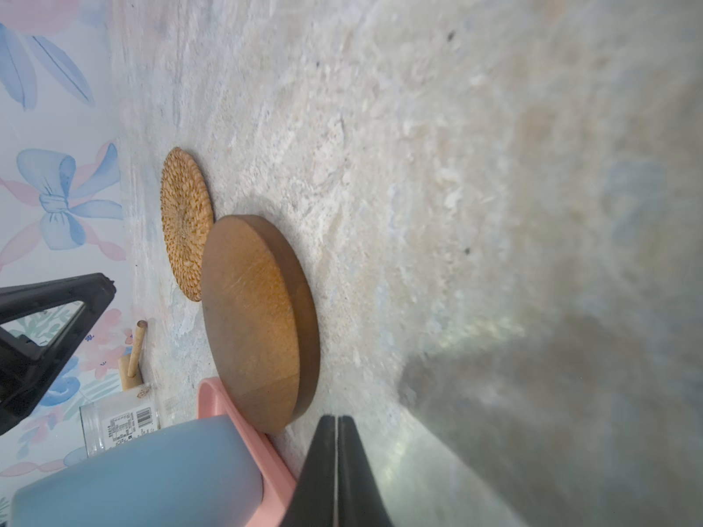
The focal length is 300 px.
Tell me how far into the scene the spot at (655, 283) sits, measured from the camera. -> 0.057m
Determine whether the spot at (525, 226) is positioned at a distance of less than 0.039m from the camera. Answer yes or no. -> no
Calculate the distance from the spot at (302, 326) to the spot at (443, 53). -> 0.097m
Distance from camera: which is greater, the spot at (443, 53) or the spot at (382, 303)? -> the spot at (382, 303)
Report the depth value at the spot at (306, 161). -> 0.119m
